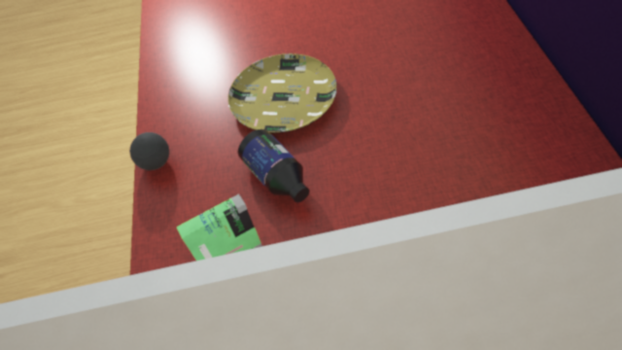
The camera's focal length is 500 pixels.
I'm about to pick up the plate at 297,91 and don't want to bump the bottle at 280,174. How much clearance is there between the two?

around 0.8 inches

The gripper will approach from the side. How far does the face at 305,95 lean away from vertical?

around 90 deg

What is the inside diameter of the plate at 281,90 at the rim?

around 8.1 inches

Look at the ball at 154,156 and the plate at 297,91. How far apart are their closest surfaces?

around 5.0 inches

